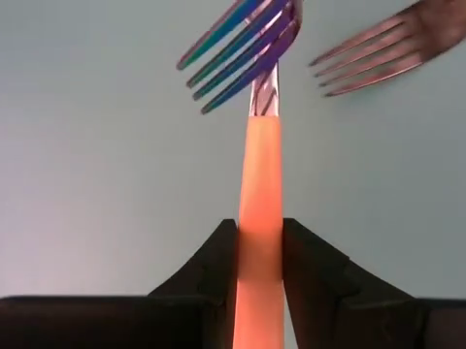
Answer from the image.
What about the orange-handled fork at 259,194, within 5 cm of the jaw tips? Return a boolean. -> true
